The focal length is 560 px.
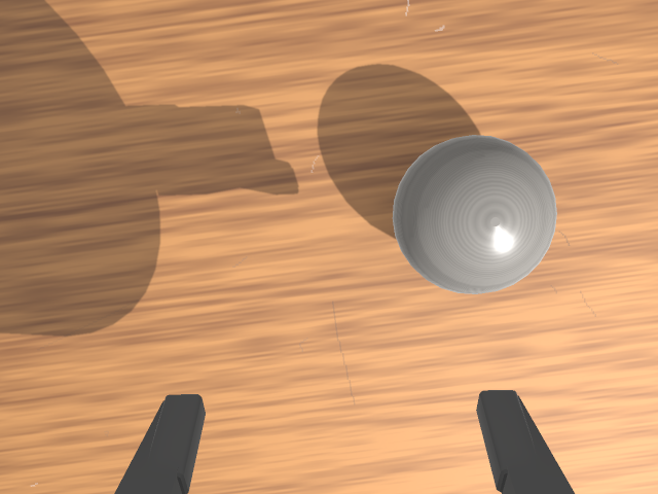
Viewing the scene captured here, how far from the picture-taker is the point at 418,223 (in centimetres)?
14.0

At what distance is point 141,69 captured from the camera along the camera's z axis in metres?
0.169

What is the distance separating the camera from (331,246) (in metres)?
0.176

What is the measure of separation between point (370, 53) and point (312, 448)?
0.126 m

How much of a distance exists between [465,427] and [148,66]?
15.0 centimetres

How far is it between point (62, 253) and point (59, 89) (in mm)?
50

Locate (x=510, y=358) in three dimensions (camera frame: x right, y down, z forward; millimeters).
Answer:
(58, 36, 181)

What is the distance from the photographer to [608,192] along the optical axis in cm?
17.4

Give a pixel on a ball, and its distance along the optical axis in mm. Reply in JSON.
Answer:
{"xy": [474, 214], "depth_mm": 132}

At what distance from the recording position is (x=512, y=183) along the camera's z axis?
13.3cm

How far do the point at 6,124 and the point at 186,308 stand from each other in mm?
78

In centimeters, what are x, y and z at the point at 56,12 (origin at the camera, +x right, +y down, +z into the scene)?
(-8.1, -6.9, 16.7)

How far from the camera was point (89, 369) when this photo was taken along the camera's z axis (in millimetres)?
181

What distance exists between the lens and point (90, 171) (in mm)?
173

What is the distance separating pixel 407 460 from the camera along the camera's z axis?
185mm
